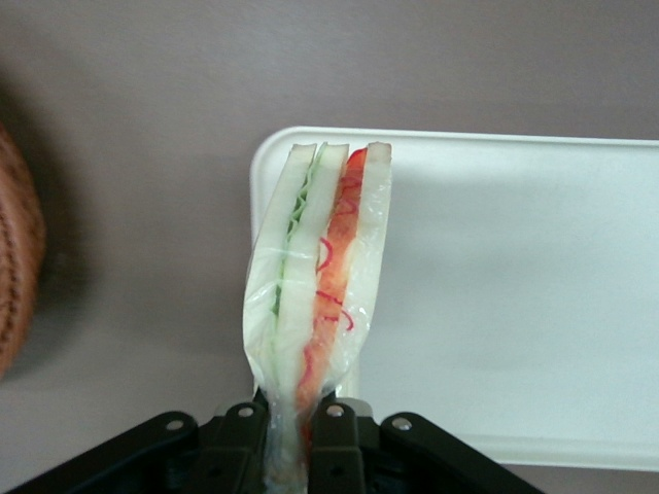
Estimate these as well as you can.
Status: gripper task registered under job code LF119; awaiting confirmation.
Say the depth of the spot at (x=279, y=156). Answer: About 27.0 centimeters from the camera.
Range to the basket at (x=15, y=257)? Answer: Depth: 23.8 centimeters.
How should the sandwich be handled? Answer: It should be gripped gently and kept steady so that the bread and filling are not crushed.
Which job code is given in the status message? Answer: LF119
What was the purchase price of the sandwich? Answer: The price of the sandwich cannot be determined from the photograph.
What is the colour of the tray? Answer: The tray is white.
